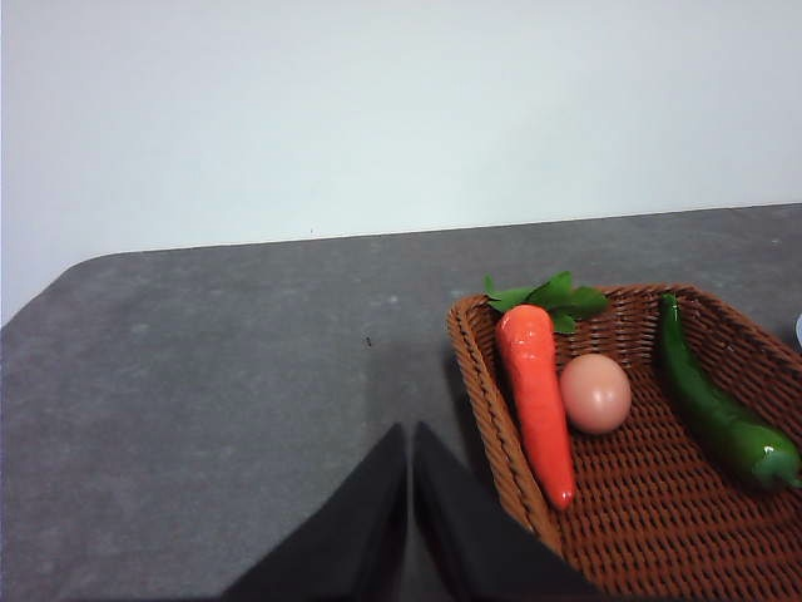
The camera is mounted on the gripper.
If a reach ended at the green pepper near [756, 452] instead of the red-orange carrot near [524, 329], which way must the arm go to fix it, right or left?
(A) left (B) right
(A) left

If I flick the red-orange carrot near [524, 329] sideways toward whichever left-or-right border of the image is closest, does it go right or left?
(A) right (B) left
(A) right

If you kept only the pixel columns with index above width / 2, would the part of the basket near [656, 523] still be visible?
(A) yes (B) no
(A) yes

